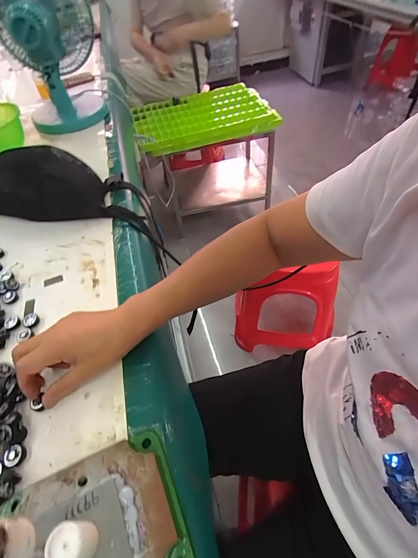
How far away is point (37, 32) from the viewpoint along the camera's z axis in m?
0.615

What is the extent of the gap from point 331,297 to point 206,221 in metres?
0.882

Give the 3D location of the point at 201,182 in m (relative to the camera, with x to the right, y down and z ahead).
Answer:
(-0.042, -0.574, 1.773)

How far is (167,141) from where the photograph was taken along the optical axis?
4.036 feet

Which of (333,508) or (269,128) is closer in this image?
(333,508)

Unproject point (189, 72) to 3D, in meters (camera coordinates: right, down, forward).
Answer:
(-0.098, -1.046, 1.514)

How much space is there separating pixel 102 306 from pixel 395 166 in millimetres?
370

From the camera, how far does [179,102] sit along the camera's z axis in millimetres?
1479

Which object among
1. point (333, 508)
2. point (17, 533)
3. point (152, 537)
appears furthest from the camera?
point (333, 508)

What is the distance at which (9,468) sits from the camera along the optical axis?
293mm

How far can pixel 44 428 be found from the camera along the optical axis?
320 millimetres

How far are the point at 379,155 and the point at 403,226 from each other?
0.208 ft

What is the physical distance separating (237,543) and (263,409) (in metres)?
0.183

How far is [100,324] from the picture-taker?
1.095 feet

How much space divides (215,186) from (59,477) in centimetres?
171.3

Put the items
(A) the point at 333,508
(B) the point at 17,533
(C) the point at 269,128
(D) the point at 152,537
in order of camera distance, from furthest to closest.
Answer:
1. (C) the point at 269,128
2. (A) the point at 333,508
3. (D) the point at 152,537
4. (B) the point at 17,533

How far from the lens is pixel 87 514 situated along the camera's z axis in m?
0.236

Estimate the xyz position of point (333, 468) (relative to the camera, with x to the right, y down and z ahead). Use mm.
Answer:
(154, 235, 369)

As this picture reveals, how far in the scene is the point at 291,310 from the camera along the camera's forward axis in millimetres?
1305

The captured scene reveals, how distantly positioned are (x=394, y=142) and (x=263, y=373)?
40.0 cm

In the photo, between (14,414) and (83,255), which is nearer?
(14,414)

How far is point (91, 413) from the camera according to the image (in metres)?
0.327

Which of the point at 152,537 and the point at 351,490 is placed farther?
the point at 351,490
